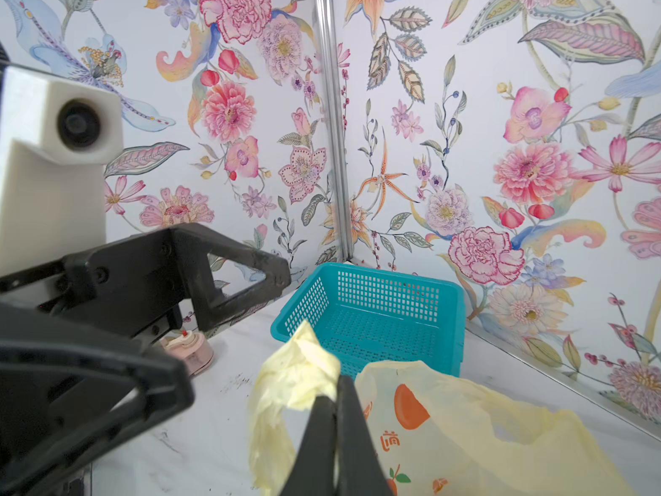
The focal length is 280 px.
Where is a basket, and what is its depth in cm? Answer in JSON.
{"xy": [379, 316], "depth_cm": 71.7}
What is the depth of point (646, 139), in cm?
38.7
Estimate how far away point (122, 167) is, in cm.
57.5
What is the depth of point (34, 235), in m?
0.123
